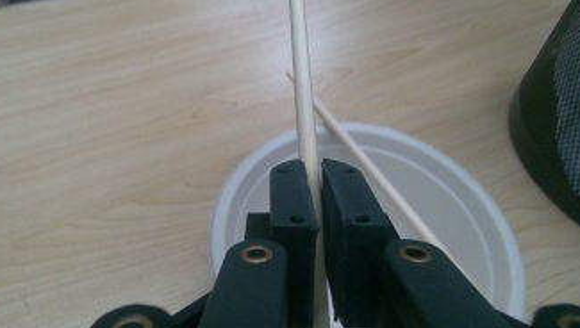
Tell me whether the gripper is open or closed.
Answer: The gripper is closed around a thin pale stick.
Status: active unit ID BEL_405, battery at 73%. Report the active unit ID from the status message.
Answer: BEL_405
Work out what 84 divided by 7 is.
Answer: 12
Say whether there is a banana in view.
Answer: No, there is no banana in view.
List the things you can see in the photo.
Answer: There are two thin pale sticks, a round white dish, a dark object with a mesh-like surface, a wood-grain table and a black gripper.
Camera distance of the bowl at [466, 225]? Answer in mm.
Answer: 191 millimeters
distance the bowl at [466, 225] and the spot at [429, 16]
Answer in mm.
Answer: 256 millimeters
